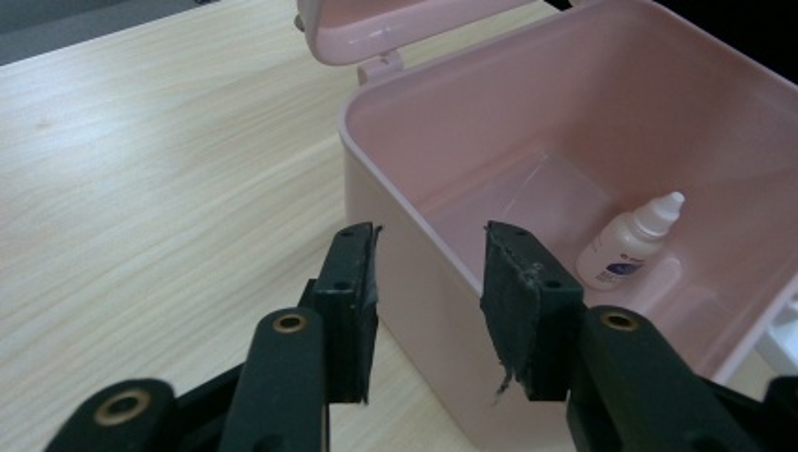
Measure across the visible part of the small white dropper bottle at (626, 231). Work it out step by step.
Actual size ≈ 2.9 cm
Edge pixels: (613, 218), (650, 255)
Size in the image = √((650 − 613)² + (255 − 218)²) = 52 px
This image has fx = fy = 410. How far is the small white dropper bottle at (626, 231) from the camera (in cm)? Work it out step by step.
Depth = focal length × actual size ÷ size in the image = 410 × 2.9 ÷ 52 = 22.9 cm
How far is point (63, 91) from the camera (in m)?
0.315
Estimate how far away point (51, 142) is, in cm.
28.8
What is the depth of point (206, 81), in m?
0.339
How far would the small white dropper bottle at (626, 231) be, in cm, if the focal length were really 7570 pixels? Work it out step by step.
Depth = focal length × actual size ÷ size in the image = 7570 × 2.9 ÷ 52 = 422.2 cm
